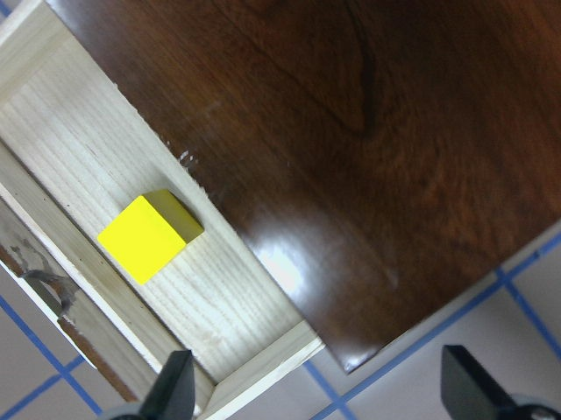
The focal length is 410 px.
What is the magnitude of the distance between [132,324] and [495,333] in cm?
40.0

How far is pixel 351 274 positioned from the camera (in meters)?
0.256

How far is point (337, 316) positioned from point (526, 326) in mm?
333

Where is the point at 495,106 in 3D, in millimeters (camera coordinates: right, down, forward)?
(127, -63, 243)

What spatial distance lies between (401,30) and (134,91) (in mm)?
163

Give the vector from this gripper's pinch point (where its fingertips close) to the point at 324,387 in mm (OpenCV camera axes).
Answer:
(38, 155, 330)

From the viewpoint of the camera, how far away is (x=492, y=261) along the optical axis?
0.253m

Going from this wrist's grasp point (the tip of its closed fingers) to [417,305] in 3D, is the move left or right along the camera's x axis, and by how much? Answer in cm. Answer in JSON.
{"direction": "right", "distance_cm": 7.3}

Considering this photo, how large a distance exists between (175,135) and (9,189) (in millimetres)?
164

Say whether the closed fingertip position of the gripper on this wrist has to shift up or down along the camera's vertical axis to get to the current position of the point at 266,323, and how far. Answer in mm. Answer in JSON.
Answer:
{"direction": "down", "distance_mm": 40}

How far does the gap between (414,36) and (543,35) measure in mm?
76

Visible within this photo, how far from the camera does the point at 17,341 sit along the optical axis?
1.629 feet

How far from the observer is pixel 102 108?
338 mm

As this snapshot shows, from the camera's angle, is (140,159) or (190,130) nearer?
(190,130)

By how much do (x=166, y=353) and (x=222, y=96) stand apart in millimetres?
219

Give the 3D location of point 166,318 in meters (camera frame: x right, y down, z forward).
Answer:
(-0.104, 0.095, 0.361)

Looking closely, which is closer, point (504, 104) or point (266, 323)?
point (504, 104)

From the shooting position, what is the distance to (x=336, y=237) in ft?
0.833

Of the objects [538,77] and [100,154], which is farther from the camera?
[100,154]

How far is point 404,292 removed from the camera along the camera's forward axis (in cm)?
25.6

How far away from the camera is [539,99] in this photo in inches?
9.51

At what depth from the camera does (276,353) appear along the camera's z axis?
330 mm

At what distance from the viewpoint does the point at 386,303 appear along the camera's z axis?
0.845 feet

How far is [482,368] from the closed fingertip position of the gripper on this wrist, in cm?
6.1

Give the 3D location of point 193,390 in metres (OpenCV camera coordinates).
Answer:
(-0.032, 0.065, 0.147)
